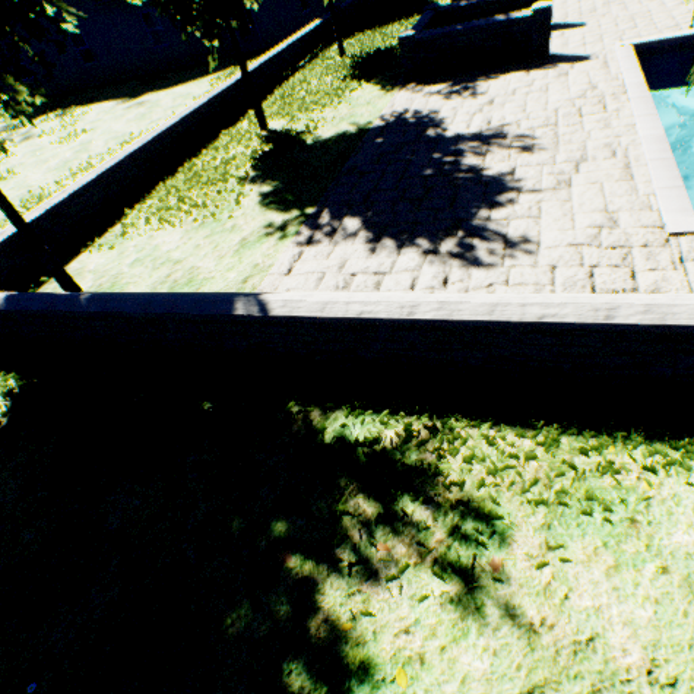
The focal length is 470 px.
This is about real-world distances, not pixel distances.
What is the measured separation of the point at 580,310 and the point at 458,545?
1.99m

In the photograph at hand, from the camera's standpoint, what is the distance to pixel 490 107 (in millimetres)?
9438

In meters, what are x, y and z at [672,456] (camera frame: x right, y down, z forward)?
(2.37, 0.79, 3.36)

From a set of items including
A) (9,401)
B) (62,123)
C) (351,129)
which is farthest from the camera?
(62,123)

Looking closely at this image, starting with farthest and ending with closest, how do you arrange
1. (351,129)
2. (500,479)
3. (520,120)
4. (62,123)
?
(62,123), (351,129), (520,120), (500,479)

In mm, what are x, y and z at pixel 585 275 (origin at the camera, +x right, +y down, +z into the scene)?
(2616, -788, 5059)

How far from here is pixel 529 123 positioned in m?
8.38

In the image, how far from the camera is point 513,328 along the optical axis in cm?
381

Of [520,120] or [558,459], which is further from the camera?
[520,120]

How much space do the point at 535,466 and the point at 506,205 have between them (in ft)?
13.8

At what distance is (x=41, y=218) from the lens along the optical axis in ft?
28.7

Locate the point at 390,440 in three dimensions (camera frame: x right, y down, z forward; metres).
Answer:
(0.38, 0.81, 4.06)

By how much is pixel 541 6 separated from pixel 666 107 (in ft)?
12.3

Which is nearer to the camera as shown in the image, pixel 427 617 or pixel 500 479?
pixel 427 617

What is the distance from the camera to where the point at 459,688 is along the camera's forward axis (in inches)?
108

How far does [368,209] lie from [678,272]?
4.31 meters

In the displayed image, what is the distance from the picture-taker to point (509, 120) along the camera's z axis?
870 cm

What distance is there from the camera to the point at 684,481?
3.26m

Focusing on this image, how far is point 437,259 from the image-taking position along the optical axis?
5960mm

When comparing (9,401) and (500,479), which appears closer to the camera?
(500,479)

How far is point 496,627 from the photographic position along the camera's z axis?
9.58 feet

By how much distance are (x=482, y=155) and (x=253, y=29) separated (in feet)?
89.0

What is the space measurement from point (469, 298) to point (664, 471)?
6.25 ft
